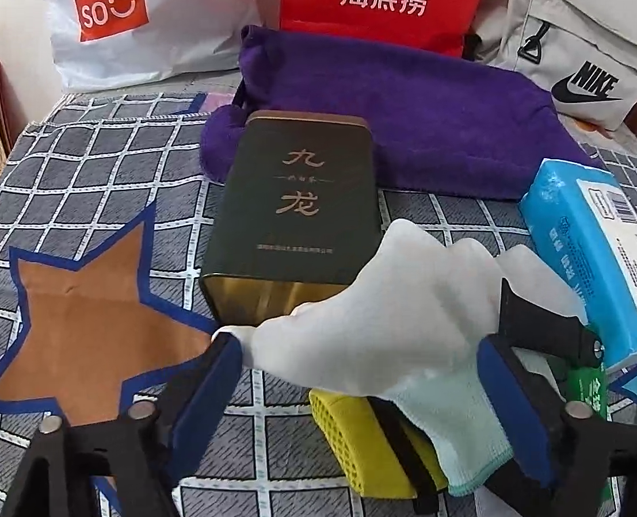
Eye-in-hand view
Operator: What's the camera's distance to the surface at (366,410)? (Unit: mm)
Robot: 146
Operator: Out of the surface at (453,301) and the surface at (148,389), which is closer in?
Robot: surface at (453,301)
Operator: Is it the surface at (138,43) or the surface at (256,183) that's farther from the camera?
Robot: surface at (138,43)
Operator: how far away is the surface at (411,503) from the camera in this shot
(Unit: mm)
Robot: 140
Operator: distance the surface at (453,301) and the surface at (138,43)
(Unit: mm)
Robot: 344
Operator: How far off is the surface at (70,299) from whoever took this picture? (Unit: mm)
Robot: 184
